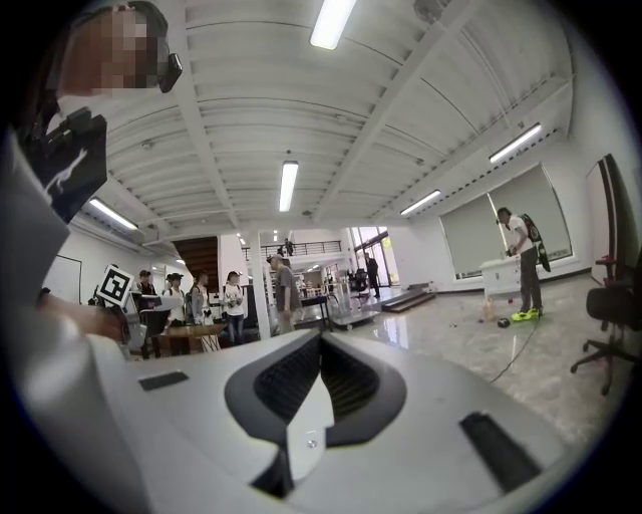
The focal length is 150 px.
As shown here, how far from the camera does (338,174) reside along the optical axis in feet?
7.291

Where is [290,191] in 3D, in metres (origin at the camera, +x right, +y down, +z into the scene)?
(-0.443, -0.960, 2.098)

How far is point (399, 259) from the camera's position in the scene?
5504 mm

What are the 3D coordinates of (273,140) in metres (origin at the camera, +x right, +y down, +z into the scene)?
(-0.565, -1.398, 1.497)

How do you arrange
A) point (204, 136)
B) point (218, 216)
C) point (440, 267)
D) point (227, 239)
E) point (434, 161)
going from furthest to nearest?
point (440, 267) → point (227, 239) → point (218, 216) → point (434, 161) → point (204, 136)

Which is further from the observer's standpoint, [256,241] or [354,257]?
[354,257]

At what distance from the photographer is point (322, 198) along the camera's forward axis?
3.028m

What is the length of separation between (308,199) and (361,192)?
3.769 ft

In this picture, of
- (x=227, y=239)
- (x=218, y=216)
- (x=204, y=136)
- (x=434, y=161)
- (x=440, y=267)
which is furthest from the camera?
(x=440, y=267)

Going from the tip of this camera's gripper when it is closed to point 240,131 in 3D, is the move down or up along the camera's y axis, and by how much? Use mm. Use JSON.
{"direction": "up", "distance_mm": 1444}

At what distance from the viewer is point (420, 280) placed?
4785 mm

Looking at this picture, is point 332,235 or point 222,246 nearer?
point 222,246

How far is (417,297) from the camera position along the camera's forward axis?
13.399 feet

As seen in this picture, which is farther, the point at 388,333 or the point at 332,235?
the point at 332,235

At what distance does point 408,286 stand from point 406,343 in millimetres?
4015

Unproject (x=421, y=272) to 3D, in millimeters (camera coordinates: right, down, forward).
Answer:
(3642, 603, 4740)

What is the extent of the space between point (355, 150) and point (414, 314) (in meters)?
3.542

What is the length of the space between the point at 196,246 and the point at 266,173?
124.41 inches

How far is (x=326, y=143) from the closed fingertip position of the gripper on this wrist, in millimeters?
2189

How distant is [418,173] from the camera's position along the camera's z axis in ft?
7.936

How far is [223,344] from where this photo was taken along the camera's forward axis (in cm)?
260.1

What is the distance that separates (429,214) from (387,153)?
11.316ft

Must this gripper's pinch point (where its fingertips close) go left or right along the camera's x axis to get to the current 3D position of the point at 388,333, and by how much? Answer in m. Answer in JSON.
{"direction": "right", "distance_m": 1.267}

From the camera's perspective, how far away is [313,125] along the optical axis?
1.398 m

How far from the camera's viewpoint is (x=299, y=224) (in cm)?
380.9

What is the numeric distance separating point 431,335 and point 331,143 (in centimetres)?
318.4

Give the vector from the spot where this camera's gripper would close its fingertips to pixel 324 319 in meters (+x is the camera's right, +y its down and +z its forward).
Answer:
(0.105, 1.402, 3.129)
